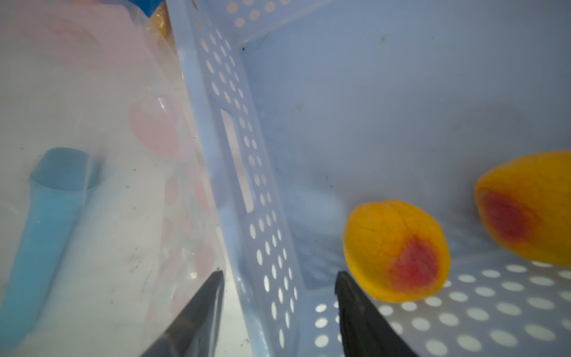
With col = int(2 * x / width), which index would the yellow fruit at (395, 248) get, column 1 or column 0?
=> column 1
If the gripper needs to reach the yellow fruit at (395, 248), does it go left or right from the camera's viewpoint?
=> right
